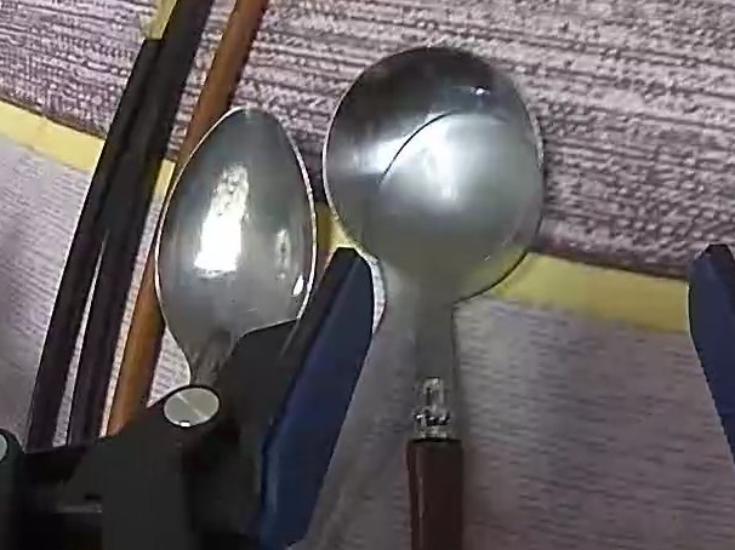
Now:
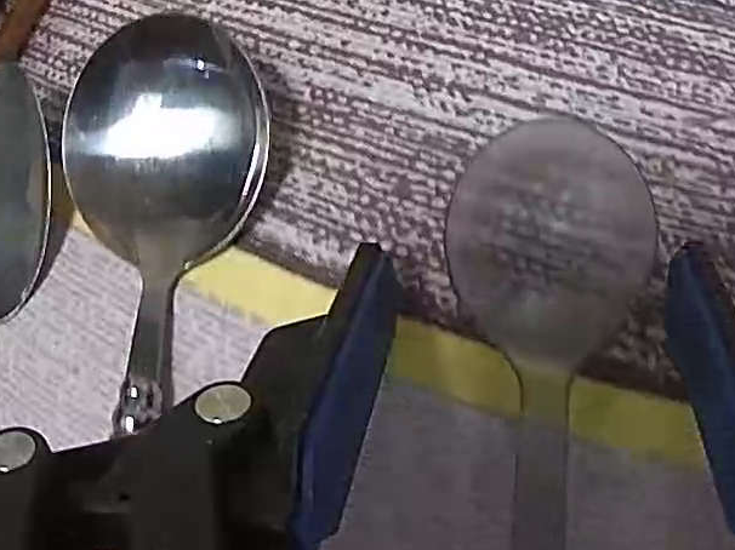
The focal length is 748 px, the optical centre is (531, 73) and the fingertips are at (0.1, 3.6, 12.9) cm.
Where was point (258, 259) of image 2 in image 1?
[537, 256]
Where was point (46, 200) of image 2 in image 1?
[310, 228]
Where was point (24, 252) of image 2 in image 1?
[285, 280]
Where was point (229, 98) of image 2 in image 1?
[506, 115]
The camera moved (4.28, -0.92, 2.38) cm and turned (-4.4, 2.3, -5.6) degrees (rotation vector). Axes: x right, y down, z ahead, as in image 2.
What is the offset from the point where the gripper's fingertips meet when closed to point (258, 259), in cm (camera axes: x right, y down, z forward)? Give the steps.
In image 1: (537, 256)
Lens distortion: too large to triangulate
Depth: about 12.9 cm
Right of the camera: about -5.0 cm
Down from the camera: about 3.5 cm
From the fingertips = (right, down, depth) - fingertips = (-5.0, 3.5, 12.9) - (0.1, 3.6, 12.9) = (-5.1, -0.1, 0.0) cm
Would the fingertips close on that exact spot? no
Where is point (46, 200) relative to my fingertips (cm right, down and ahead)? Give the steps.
In image 1: (310, 228)
Lens distortion: too large to triangulate
Depth: about 12.5 cm
Right of the camera: about -9.7 cm
Down from the camera: about 2.5 cm
From the fingertips = (right, down, depth) - fingertips = (-9.7, 2.5, 12.5) - (0.1, 3.6, 12.9) = (-9.8, -1.1, -0.4) cm
Would the fingertips close on that exact spot? no
